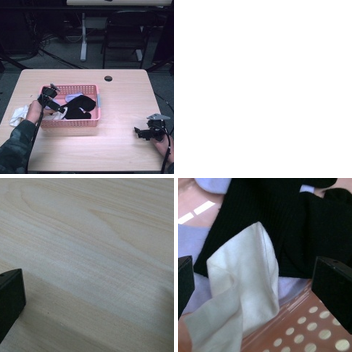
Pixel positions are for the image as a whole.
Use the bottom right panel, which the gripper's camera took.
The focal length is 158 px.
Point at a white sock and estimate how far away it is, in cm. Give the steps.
Pixel: (245, 276)
Opposite edges: (207, 268), (263, 324)
Size in pixels = sqrt((263 - 207)^2 + (324 - 268)^2) = 79 px
Physical size ≈ 7.0 cm
Depth = focal length * physical size / size in pixels = 158 * 7.0 / 79 = 14.0 cm
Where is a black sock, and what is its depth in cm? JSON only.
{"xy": [292, 224], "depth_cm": 14.5}
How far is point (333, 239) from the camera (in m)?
0.147
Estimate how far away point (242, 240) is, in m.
0.141
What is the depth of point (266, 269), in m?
0.130
